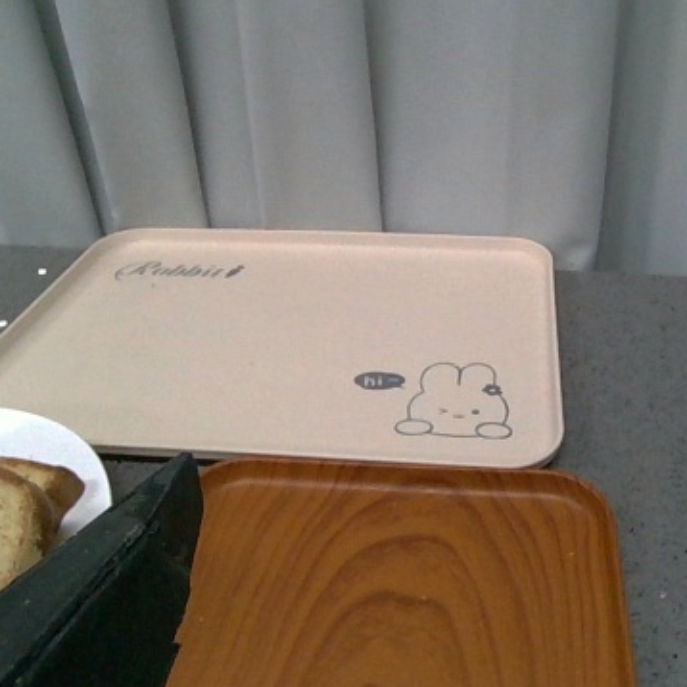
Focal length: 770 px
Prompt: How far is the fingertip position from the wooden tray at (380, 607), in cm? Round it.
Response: 28 cm

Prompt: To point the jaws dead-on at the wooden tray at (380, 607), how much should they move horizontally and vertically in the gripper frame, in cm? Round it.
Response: 4 cm left, 23 cm down

